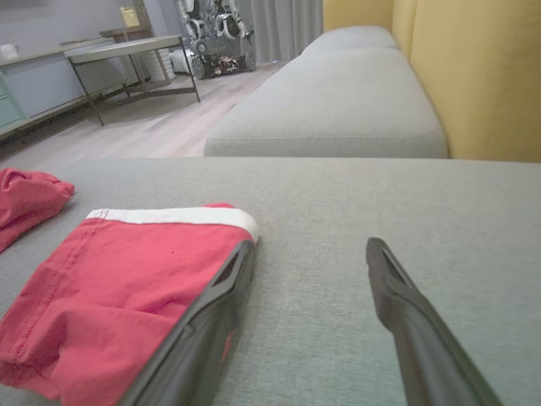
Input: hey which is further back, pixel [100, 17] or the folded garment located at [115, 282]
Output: pixel [100, 17]
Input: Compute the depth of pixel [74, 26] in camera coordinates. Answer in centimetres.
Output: 266.4
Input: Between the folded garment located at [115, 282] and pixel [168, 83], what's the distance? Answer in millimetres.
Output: 3413
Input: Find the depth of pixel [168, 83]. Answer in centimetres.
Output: 320.0
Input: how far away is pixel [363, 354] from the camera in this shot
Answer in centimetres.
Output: 16.4
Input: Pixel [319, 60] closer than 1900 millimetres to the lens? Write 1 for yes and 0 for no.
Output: 1
